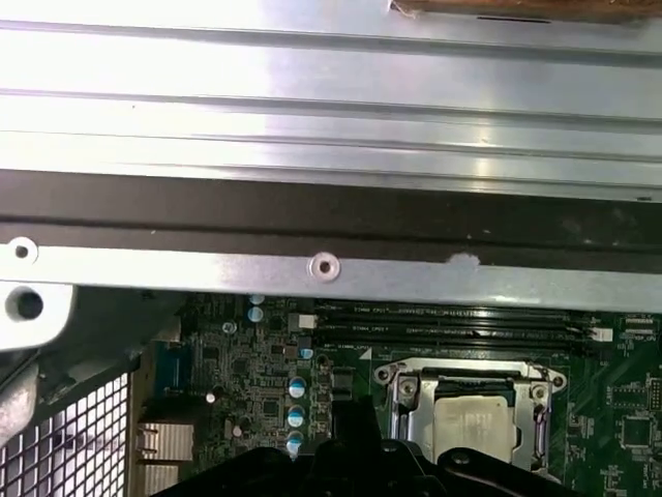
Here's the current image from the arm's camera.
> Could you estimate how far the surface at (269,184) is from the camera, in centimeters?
6.6
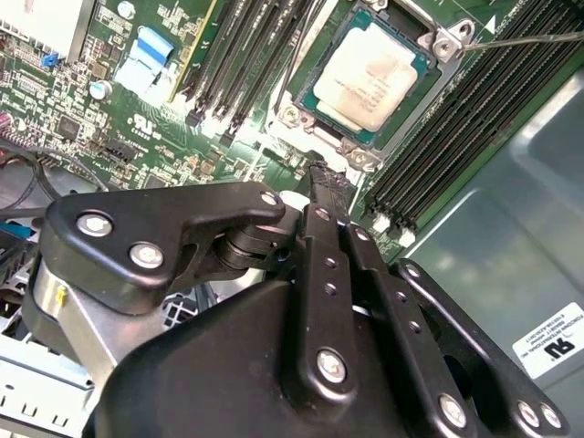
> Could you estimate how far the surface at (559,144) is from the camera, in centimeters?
18.0
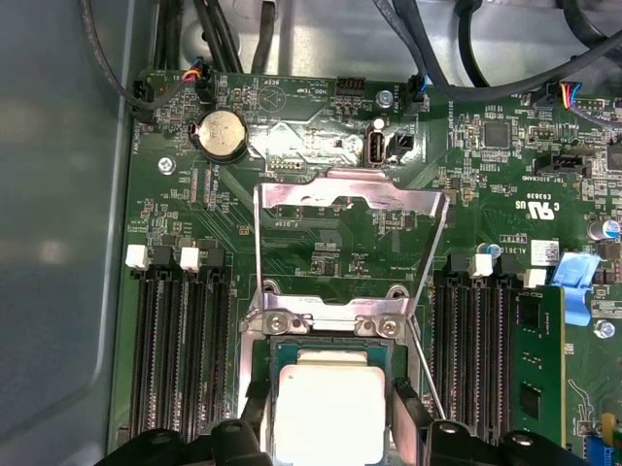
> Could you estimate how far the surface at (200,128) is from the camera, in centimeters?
16.3
